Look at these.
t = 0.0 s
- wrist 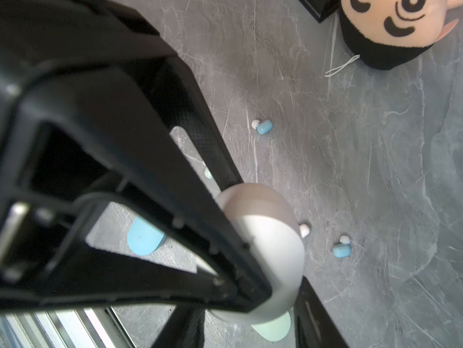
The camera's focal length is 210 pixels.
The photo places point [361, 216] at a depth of 10.7 in.
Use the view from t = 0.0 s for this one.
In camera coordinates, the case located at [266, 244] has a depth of 2.9 in.
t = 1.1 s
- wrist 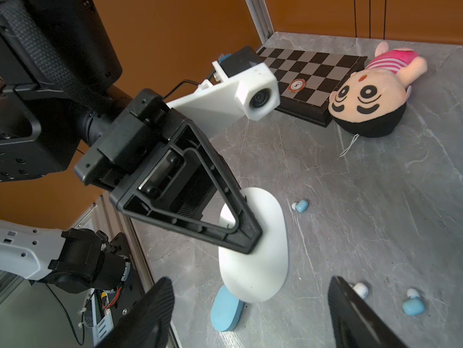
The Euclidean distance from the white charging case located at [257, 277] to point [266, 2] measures 32.4 in.
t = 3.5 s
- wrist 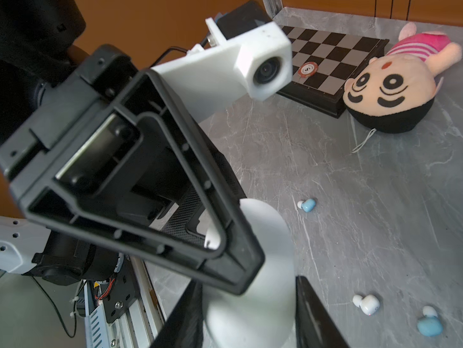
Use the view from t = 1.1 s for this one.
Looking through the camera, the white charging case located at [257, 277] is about 4.6 in away.
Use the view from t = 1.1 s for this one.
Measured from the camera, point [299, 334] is 11.2 in away.
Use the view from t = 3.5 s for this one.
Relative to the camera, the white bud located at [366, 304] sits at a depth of 9.5 in.
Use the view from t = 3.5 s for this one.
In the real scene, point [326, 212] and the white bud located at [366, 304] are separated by 4.5 in, point to point.
